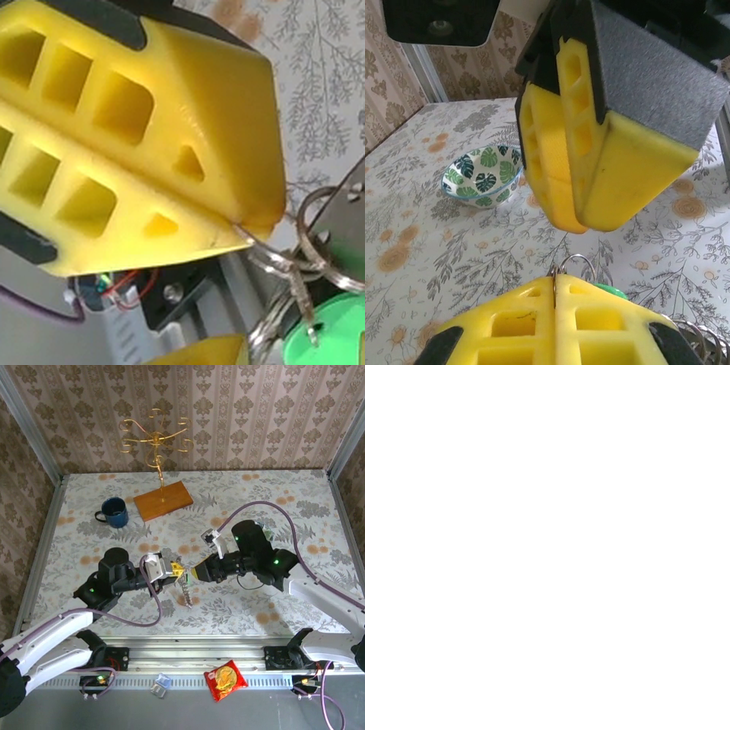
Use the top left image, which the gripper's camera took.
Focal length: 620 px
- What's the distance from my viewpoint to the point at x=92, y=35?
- Roughly 11.0 centimeters.
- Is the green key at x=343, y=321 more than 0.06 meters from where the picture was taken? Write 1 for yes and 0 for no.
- 1
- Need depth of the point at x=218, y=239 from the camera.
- The point at x=218, y=239 sits about 10.5 centimeters away.
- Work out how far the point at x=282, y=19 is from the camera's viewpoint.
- Roughly 45.2 centimeters from the viewpoint.
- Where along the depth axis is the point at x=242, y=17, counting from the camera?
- About 49.0 centimeters from the camera.
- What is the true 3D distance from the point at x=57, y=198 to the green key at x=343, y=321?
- Approximately 5.9 centimeters.
